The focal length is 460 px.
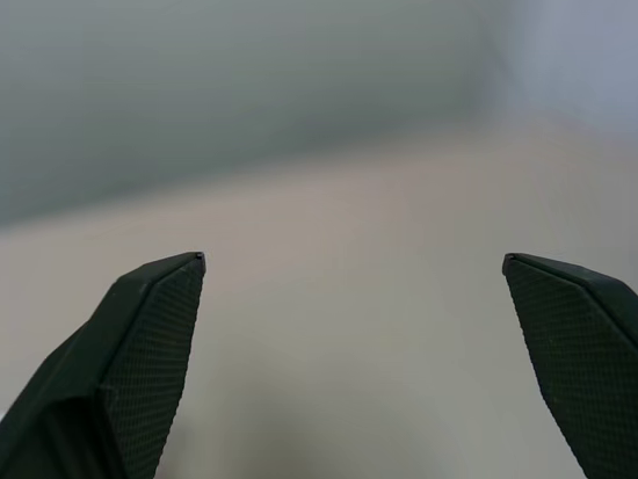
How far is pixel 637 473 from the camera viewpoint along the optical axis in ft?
0.211

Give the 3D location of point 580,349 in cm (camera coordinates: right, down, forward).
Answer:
(4.3, 1.8, 7.7)

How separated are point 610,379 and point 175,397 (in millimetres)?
72

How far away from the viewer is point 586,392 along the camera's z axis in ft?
0.246

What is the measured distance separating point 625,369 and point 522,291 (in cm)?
3.2

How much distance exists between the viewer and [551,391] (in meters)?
0.086

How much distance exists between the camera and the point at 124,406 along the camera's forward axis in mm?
63

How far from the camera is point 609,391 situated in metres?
0.070

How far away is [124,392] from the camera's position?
6.2 centimetres

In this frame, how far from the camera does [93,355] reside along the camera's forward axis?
6.0 cm

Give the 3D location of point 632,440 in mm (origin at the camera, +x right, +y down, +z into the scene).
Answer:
(44, 28, 65)

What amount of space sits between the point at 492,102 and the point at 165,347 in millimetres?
922

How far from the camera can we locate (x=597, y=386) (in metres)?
0.072

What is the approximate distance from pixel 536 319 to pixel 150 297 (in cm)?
7.3

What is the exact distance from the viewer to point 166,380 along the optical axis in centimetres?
7.8

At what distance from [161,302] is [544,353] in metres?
0.071

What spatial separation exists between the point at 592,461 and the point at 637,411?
0.015 m

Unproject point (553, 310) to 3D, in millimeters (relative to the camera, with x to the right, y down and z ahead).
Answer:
(43, 13, 85)
